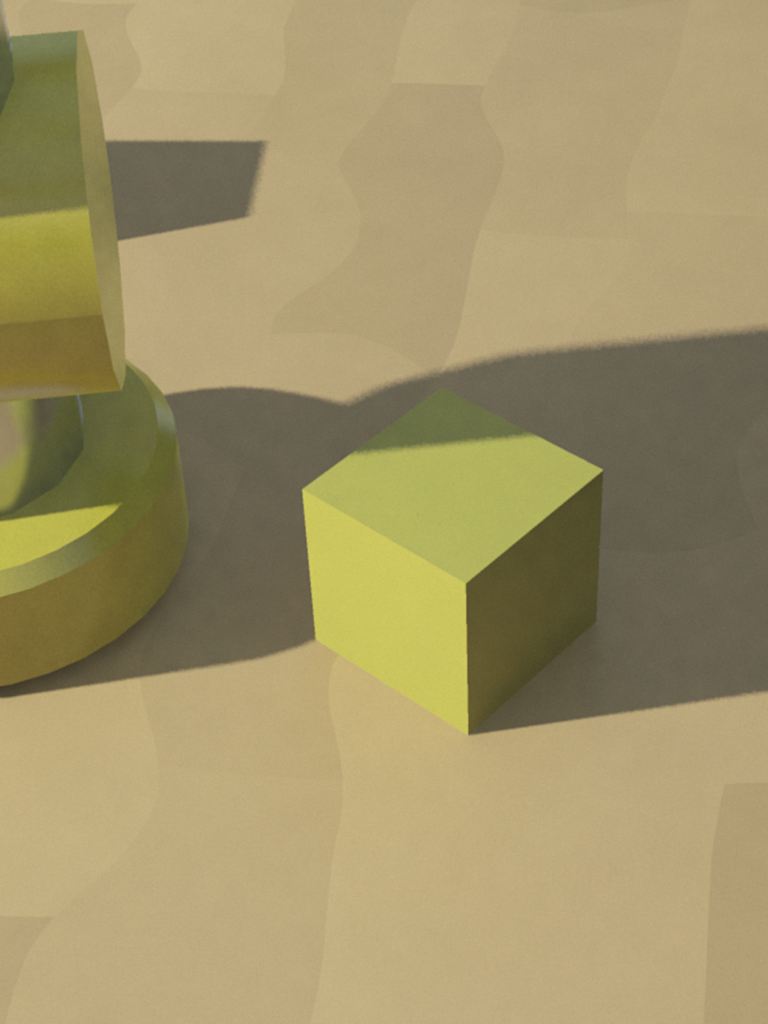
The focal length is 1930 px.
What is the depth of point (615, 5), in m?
0.686
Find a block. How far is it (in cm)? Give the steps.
Pixel: (454, 556)
Edges: (373, 675), (527, 431)
Size in pixels = sqrt((527 - 373)^2 + (675 - 431)^2) = 289 px
True size ≈ 6.6 cm
Depth = focal length * true size / size in pixels = 1930 * 6.6 / 289 = 44.1 cm
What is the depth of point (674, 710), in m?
0.433
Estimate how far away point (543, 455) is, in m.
0.429
